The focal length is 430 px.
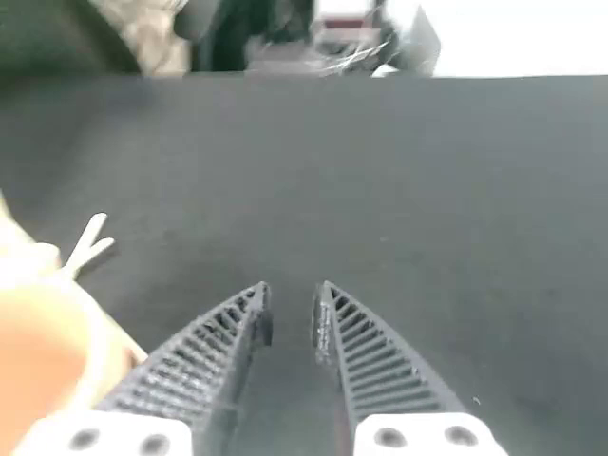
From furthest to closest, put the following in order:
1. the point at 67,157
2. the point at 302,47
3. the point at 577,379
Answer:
the point at 302,47, the point at 67,157, the point at 577,379

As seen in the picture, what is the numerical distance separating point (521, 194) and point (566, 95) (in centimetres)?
18.0

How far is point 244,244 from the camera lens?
39.3cm

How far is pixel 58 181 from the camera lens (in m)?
0.418

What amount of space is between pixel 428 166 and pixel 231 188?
0.680 feet

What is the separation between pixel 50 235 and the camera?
15.27 inches

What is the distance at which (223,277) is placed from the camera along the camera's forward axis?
375 millimetres

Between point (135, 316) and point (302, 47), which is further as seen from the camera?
point (302, 47)

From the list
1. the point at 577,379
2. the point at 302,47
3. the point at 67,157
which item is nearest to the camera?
the point at 577,379

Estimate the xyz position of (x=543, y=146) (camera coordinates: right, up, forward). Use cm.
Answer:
(25.6, 9.0, 47.5)

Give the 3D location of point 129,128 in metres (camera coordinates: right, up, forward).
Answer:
(-0.195, 0.107, 0.460)

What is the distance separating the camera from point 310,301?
368 mm

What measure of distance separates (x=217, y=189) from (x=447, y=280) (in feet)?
0.773

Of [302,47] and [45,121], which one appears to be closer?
[45,121]

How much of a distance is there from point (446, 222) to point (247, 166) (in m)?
0.208

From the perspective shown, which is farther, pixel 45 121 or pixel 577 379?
pixel 45 121

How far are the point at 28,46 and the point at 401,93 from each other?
1.416ft

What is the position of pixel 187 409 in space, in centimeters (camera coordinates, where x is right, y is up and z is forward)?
(-2.4, -3.6, 8.4)

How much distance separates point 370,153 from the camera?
45.9 cm

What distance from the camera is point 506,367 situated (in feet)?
1.131

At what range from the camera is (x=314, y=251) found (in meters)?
0.393

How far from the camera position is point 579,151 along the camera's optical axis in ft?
1.554

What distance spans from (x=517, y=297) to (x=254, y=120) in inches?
12.58
